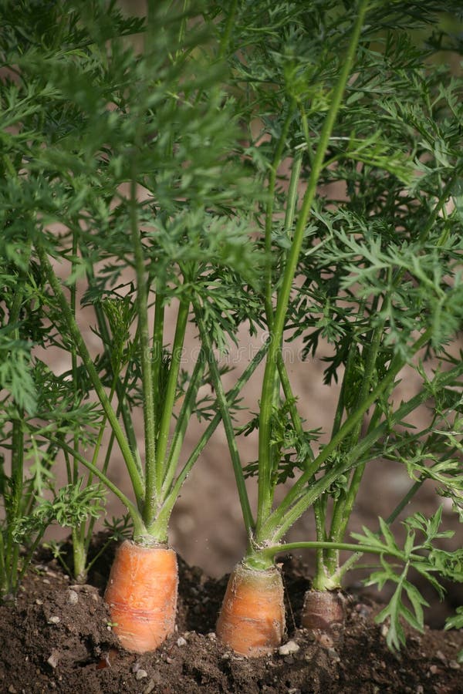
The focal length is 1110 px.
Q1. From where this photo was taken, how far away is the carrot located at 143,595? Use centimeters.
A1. Somewhere near 55.6cm.

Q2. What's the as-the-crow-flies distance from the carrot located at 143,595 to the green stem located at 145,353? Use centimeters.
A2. Around 13.6cm, point to point.

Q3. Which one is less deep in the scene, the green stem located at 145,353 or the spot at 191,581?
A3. the green stem located at 145,353

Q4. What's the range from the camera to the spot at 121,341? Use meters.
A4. I'd estimate 0.549m.

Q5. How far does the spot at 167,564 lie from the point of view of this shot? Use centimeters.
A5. Approximately 56.3cm.

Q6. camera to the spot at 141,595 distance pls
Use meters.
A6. 0.556m, roughly.

